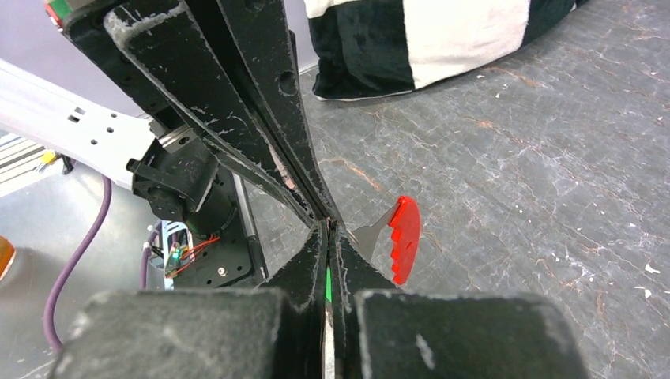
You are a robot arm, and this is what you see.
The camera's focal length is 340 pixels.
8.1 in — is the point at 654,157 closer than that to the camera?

No

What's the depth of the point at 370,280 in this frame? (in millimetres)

84 mm

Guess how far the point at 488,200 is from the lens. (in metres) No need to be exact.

0.39 m

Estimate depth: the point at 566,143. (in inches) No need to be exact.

16 in

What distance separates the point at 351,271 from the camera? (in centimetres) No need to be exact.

9 cm

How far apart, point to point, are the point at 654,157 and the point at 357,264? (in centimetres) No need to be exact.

45 cm

